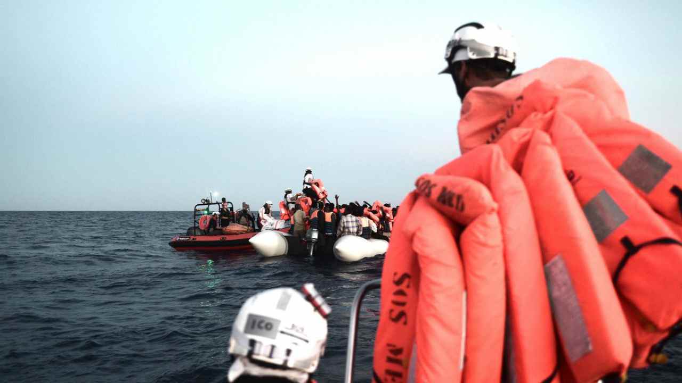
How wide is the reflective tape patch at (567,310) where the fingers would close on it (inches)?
2.2 inches

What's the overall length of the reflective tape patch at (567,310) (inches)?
8.4 inches

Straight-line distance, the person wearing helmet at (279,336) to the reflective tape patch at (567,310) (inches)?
25.7 inches

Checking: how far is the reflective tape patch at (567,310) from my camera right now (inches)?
38.5 inches

